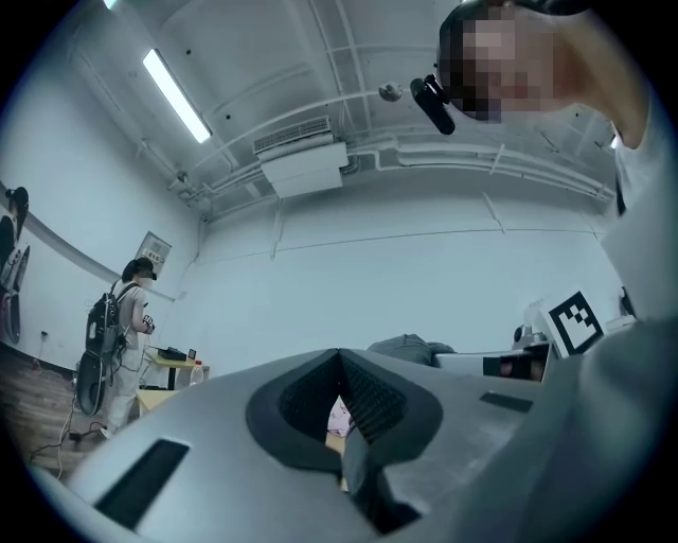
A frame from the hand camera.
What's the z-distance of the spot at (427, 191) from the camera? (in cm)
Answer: 175.6 cm
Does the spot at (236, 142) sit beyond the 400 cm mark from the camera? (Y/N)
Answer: N
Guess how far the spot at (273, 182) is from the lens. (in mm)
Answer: 1793 mm
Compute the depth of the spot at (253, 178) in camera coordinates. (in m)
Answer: 1.966 m
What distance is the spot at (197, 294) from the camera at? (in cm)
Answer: 192.2 cm
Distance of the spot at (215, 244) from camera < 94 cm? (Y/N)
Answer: N
